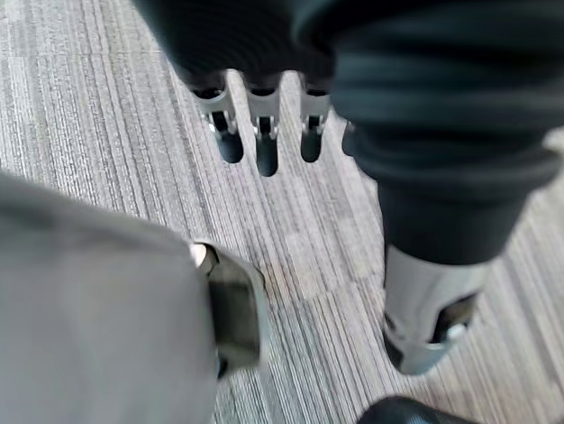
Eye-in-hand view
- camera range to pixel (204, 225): 0.404 m.
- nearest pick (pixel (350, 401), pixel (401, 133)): Pixel (401, 133).
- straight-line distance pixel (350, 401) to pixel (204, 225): 0.339 m.
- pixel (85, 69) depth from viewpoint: 0.417 m.
